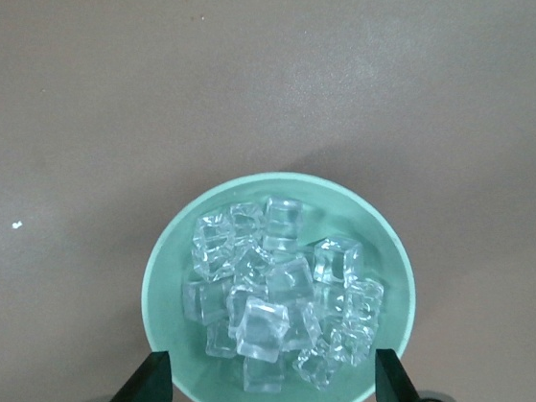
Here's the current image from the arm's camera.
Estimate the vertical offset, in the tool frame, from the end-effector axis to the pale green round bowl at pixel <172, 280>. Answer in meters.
Move the gripper 0.026 meters up.
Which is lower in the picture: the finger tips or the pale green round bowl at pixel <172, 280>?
The finger tips are lower in the picture.
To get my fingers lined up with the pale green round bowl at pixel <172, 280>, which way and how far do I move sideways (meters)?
Best guess: 0.056 meters left.
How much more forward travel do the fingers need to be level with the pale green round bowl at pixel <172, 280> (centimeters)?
Still 3.7 centimeters.
